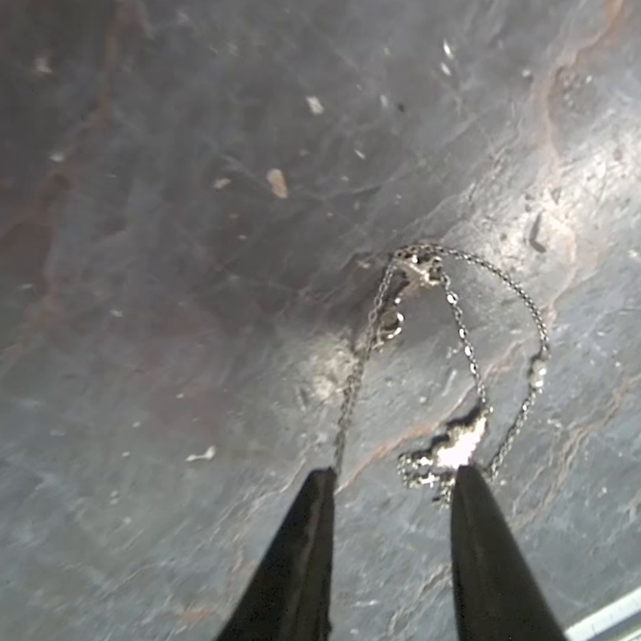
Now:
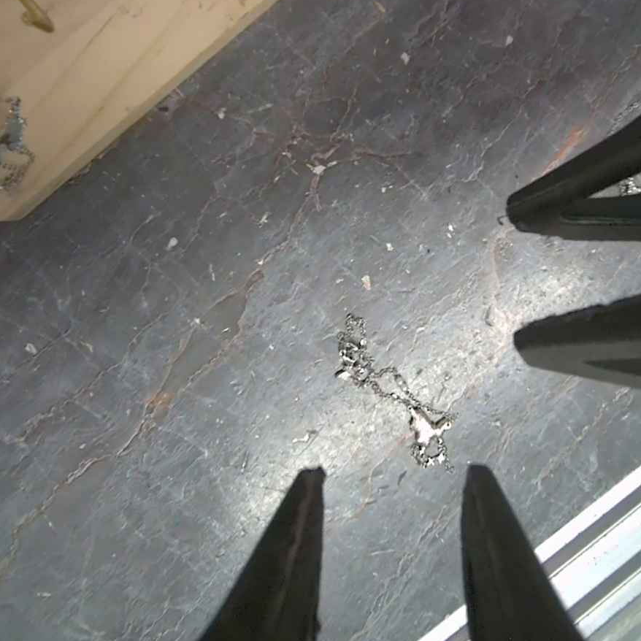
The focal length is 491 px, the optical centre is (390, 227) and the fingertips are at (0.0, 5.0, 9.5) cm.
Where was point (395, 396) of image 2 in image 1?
[360, 385]
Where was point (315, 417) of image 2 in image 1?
[219, 423]
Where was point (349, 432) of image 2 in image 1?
[283, 443]
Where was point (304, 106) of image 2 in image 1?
out of view
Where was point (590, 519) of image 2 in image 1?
out of view
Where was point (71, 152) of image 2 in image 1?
out of view
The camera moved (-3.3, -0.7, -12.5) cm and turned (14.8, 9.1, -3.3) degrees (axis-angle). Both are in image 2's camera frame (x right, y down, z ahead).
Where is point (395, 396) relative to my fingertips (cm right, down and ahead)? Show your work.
In image 1: (360, 385)
Lens distortion: small
Corrected for the turn = (360, 385) rotated by (-14.8, -9.1, 3.3) degrees = (256, 543)
Disparity in y = 543 - 396 = 147 px
Pixels from centre = 543 - 227 = 316 px
Depth = (focal length * move down - pixels from centre * move ahead) / disparity = (491 * (-0.7) - 316 * (-12.5)) / 147 = (-343.7 - (-3950)) / 147 = 3606.3 / 147 = 24.5 cm
Right of the camera ≈ 0.3 cm
Down from the camera ≈ 7.9 cm
From the fingertips = (right, down, depth) - fingertips = (0.3, 7.9, 24.5) - (0.0, 5.0, 9.5) = (0.3, 2.9, 15.0) cm
If I closed now, would that point be between the fingertips? no
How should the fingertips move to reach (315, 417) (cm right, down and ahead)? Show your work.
In image 1: (219, 423)
Lens distortion: small
Corrected for the turn = (219, 423) rotated by (-14.8, -9.1, 3.3) degrees = (70, 601)
Disparity in x = 70 - 315 = -245 px
Pixels from centre = 70 - 390 = -320 px
Depth = (focal length * move right - pixels from centre * move ahead) / disparity = (491 * (-3.3) - (-320) * (-12.5)) / (-245) = (-1620.3 - 4000) / (-245) = -5620.3 / (-245) = 22.9 cm
Right of the camera ≈ -3.5 cm
Down from the camera ≈ 8.3 cm
From the fingertips = (right, down, depth) - fingertips = (-3.5, 8.3, 22.9) - (0.0, 5.0, 9.5) = (-3.5, 3.3, 13.4) cm
If I closed now, would that point be between the fingertips? no
